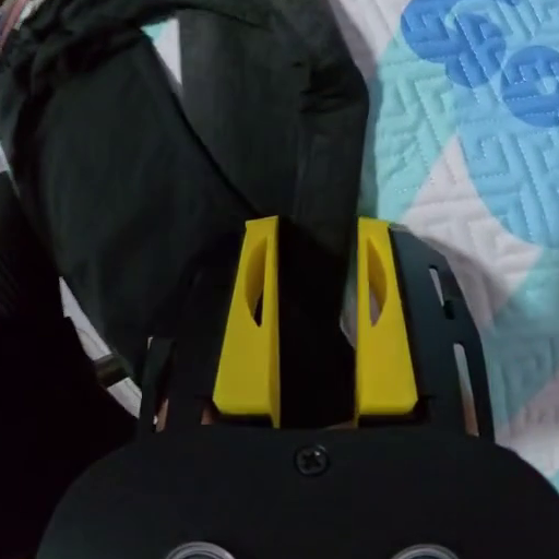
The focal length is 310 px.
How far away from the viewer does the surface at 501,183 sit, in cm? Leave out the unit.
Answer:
9.9
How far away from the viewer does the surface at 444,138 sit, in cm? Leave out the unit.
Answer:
10.5
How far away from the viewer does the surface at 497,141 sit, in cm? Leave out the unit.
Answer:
9.5
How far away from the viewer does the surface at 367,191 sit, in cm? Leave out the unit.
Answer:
12.6
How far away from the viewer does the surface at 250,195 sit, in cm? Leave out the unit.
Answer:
15.6
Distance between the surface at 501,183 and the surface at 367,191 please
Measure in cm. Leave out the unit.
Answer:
5.8
